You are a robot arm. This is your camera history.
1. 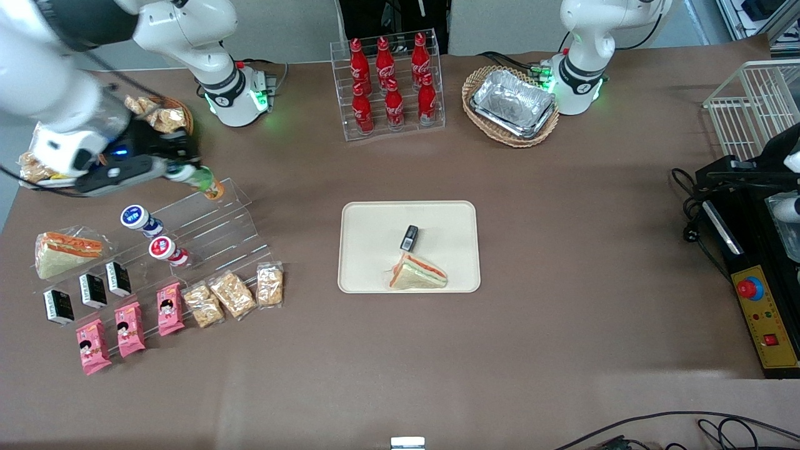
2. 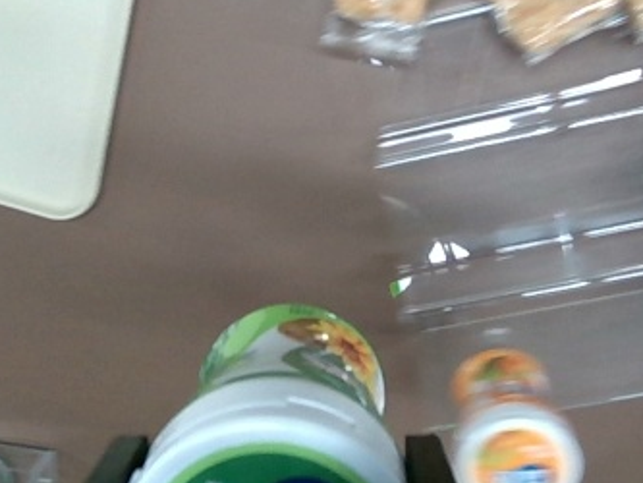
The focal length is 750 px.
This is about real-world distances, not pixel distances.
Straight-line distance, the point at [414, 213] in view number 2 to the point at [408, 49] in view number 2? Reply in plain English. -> Somewhere around 132 mm.
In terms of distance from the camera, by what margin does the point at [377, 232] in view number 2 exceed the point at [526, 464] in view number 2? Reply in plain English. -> It's 217 mm deeper.
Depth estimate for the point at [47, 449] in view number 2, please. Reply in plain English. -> Approximately 666 mm.
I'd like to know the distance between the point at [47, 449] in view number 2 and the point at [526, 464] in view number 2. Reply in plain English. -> Close to 464 mm.
